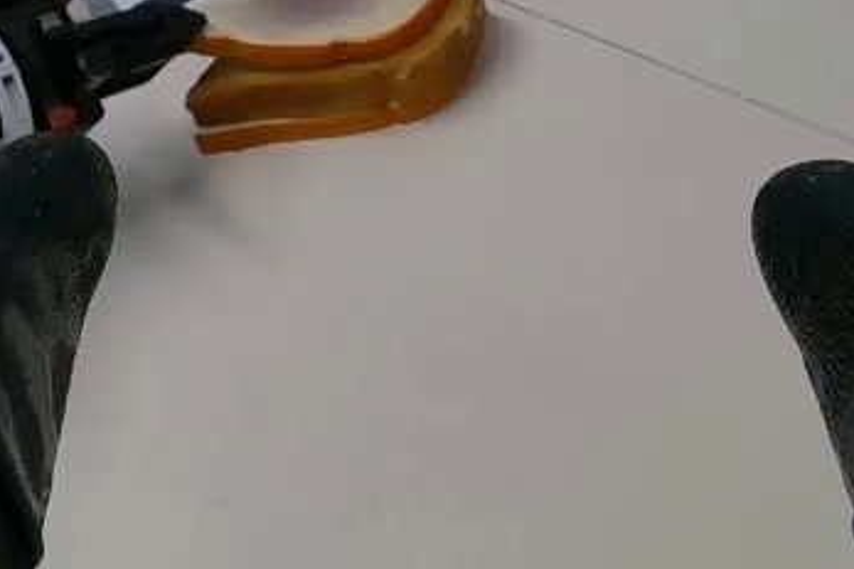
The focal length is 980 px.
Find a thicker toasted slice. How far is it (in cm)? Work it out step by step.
Position in the image: (244, 107)
Edge pixels: (197, 134), (484, 30)
Size in the image = √((484 − 197)² + (134 − 30)²) = 305 px
True size ≈ 14.7 cm
Depth = focal length × true size / size in the image = 980 × 14.7 / 305 = 47.2 cm
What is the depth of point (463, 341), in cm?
31.7
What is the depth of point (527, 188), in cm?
37.8
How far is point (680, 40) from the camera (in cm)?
43.0
